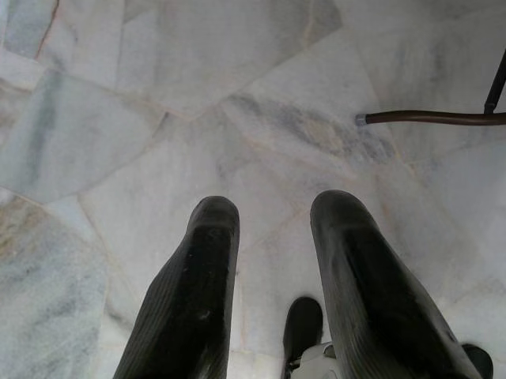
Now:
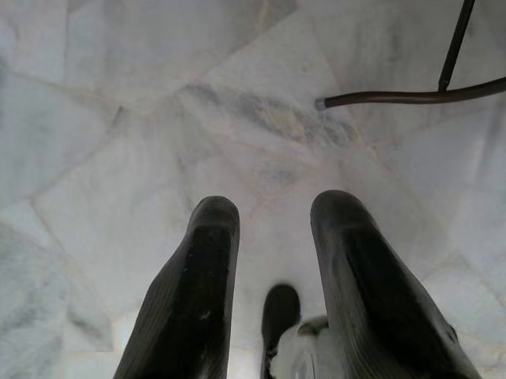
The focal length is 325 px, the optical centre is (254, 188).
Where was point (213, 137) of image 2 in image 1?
[253, 146]
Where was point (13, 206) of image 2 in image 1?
[62, 200]
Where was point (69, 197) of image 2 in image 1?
[114, 196]
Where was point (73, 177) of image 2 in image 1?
[119, 176]
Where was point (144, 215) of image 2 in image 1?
[183, 218]
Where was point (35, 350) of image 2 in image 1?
[74, 338]
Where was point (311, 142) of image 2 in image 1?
[349, 157]
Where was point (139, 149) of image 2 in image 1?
[182, 154]
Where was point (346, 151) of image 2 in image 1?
[384, 168]
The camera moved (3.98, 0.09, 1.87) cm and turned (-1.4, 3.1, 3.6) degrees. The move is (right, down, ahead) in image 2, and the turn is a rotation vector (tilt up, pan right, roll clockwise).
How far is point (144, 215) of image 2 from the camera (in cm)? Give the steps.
Match in image 1: (183, 218)
Lens distortion: small
Corrected for the turn = (183, 218) rotated by (1.4, -3.1, -3.6) degrees = (166, 215)
Disparity in x = 166 - 144 = 22 px
Pixels from centre = 166 - 254 = -88 px
Depth = (focal length · move right - pixels from centre · move ahead) / disparity = (325 · 3.98 - (-88) · 1.87) / 22 = (1293.5 - (-164.56)) / 22 = 1458.06 / 22 = 66.3 cm
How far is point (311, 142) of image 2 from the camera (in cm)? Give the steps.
Match in image 1: (349, 157)
Lens distortion: small
Corrected for the turn = (349, 157) rotated by (1.4, -3.1, -3.6) degrees = (328, 144)
Disparity in x = 328 - 311 = 17 px
Pixels from centre = 328 - 254 = 74 px
Depth = (focal length · move right - pixels from centre · move ahead) / disparity = (325 · 3.98 - 74 · 1.87) / 17 = (1293.5 - 138.38) / 17 = 1155.12 / 17 = 67.9 cm
